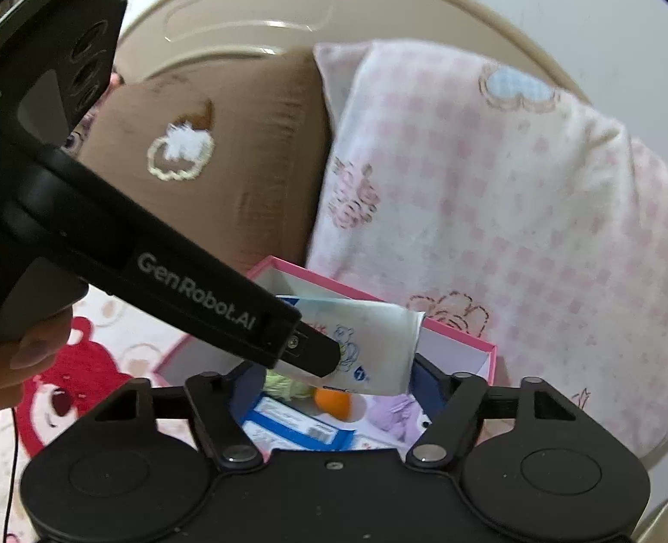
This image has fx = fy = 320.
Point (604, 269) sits 233 mm from the camera.
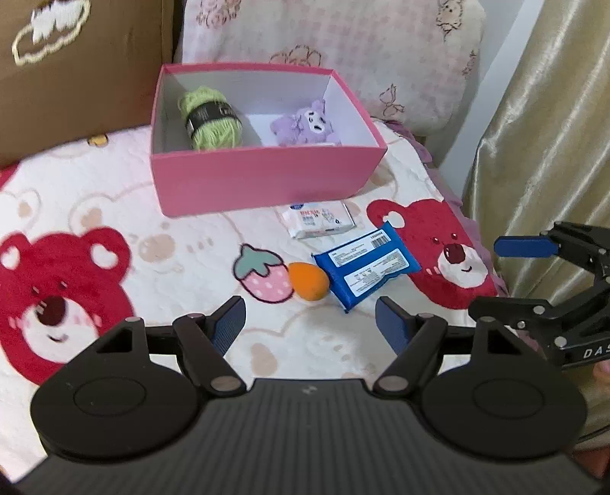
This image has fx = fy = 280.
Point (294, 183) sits 355 mm from the camera.
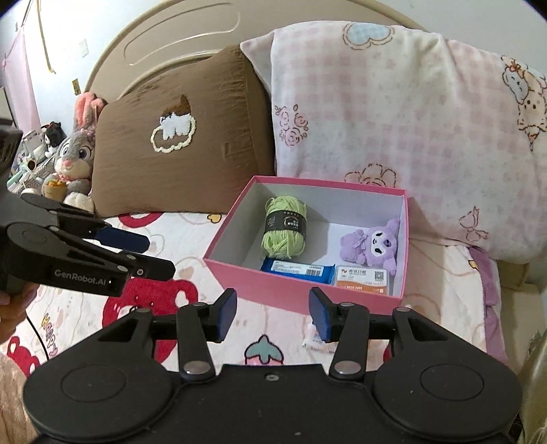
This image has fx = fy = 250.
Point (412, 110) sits 310 mm from the camera.
